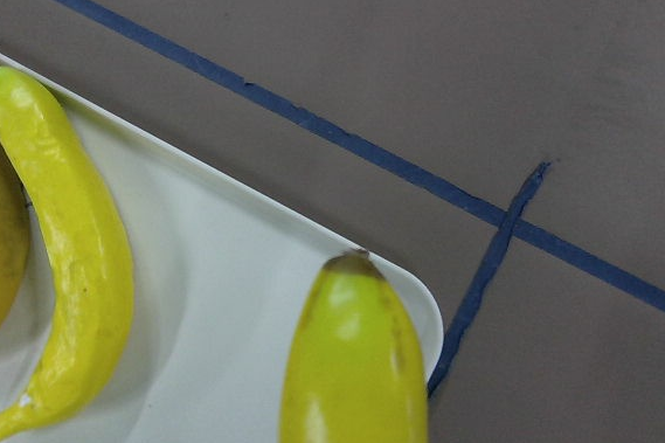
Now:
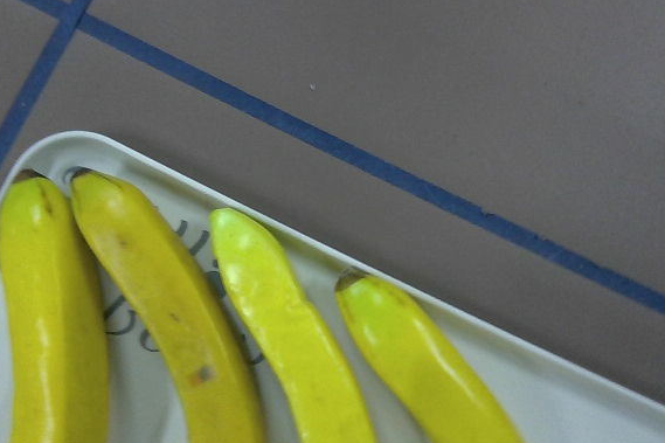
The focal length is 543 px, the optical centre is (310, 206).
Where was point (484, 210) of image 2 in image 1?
[245, 81]
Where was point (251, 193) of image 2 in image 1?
[43, 62]
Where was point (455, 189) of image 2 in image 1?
[220, 62]
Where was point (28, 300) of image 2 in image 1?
out of view
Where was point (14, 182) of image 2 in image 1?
out of view
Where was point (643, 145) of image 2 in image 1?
[403, 25]
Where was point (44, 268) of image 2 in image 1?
out of view
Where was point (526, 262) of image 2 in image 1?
[279, 127]
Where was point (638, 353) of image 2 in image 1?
[379, 214]
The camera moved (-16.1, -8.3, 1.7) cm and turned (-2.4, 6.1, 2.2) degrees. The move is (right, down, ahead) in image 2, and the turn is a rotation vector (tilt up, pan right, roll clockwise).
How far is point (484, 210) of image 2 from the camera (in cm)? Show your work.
In image 1: (245, 81)
Lens distortion: small
Corrected for the turn = (245, 81) rotated by (2.4, -6.1, -2.2) degrees = (179, 58)
Parallax in x = 179 − 484 = -305 px
Pixels from centre = 179 − 310 = -131 px
Depth = (focal length × move right − pixels from centre × move ahead) ÷ parallax = (543 × (-16.1) − (-131) × 1.7) ÷ (-305) = (-8742.3 − (-222.7)) ÷ (-305) = -8519.6 ÷ (-305) = 27.9 cm
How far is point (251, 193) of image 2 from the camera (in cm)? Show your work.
In image 1: (43, 62)
Lens distortion: small
Corrected for the turn = (43, 62) rotated by (2.4, -6.1, -2.2) degrees = (-43, 40)
Parallax in x = -43 − 251 = -294 px
Pixels from centre = -43 − 310 = -353 px
Depth = (focal length × move right − pixels from centre × move ahead) ÷ parallax = (543 × (-16.1) − (-353) × 1.7) ÷ (-294) = (-8742.3 − (-600.1)) ÷ (-294) = -8142.2 ÷ (-294) = 27.7 cm
